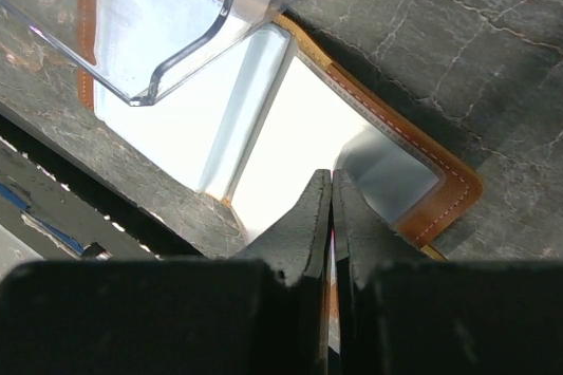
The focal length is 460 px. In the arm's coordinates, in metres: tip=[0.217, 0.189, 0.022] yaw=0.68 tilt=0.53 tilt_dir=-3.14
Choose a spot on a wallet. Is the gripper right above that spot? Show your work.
Wallet: pixel (271, 117)
Where the gripper would land: (344, 162)
Offset right in the picture ≈ -0.031 m
Offset up in the picture ≈ 0.008 m
Picture right, in the arm's axes = (cos(yaw), sin(yaw)) = (cos(0.68), sin(0.68)) = (0.778, 0.629)
Picture up, in the arm's axes = (-sin(yaw), cos(yaw)) = (-0.629, 0.778)
Move = offset right * picture right + offset up * picture up = -0.031 * (0.778, 0.629) + 0.008 * (-0.629, 0.778) = (-0.029, -0.013) m
New position = tip + move = (0.217, 0.189) + (-0.029, -0.013) = (0.188, 0.176) m
Distance to move = sqrt((-0.029)^2 + (-0.013)^2) = 0.032 m
Lined up (within 0.02 m)? 0.032 >= 0.02, so no
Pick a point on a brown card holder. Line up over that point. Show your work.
Brown card holder: pixel (455, 191)
Where the gripper would land: (344, 162)
Offset right in the picture ≈ 0.038 m
Offset up in the picture ≈ 0.001 m
Picture right, in the arm's axes = (cos(yaw), sin(yaw)) = (cos(0.68), sin(0.68)) = (0.778, 0.629)
Picture up, in the arm's axes = (-sin(yaw), cos(yaw)) = (-0.629, 0.778)
Move = offset right * picture right + offset up * picture up = 0.038 * (0.778, 0.629) + 0.001 * (-0.629, 0.778) = (0.029, 0.025) m
New position = tip + move = (0.217, 0.189) + (0.029, 0.025) = (0.246, 0.214) m
Distance to move = sqrt(0.029^2 + 0.025^2) = 0.038 m
Lined up before moving (within 0.02 m)? 0.038 >= 0.02, so no
